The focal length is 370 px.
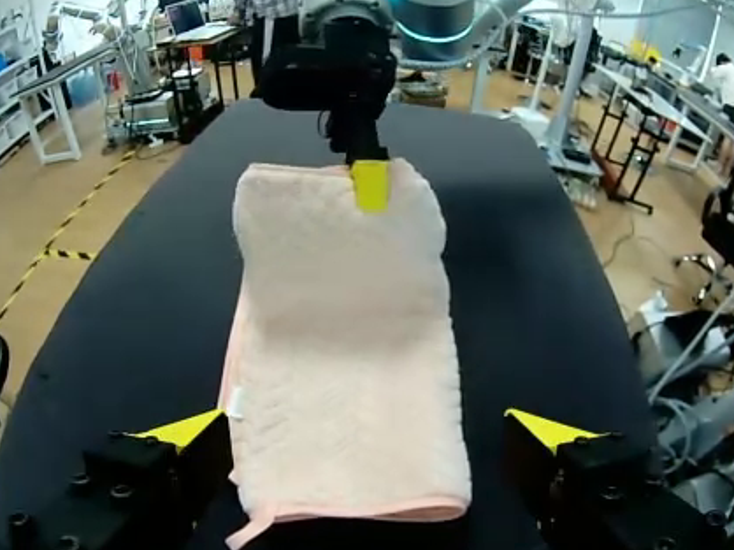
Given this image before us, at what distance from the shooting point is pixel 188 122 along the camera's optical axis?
2.15m

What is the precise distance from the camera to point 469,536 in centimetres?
22.3

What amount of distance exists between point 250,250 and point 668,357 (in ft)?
3.76

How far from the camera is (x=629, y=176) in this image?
2.13 meters

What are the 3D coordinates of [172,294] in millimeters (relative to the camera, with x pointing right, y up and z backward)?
(-211, -21, -367)

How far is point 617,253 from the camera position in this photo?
1599mm

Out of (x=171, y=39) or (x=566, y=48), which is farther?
(x=566, y=48)

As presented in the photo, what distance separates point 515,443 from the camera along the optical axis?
0.10m

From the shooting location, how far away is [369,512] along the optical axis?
0.660 ft

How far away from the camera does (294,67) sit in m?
0.26

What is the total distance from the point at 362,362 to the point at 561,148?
230.8 centimetres

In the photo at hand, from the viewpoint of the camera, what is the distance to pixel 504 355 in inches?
13.37

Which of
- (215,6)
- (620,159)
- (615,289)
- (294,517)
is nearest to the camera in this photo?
(294,517)

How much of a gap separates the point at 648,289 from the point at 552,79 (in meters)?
2.70

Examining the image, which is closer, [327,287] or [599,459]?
[599,459]

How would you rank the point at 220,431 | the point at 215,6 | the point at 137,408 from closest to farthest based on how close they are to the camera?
1. the point at 220,431
2. the point at 137,408
3. the point at 215,6

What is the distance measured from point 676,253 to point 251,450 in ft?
7.91

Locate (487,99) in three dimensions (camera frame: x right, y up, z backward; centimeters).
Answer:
(103.8, 150.7, -283.2)

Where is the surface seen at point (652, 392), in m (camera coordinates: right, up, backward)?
(0.763, -0.313, -0.742)

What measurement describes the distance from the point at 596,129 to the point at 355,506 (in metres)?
3.44

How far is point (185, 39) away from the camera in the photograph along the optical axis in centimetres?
161.4

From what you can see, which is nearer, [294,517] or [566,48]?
[294,517]

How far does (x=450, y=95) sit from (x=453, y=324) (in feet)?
9.65
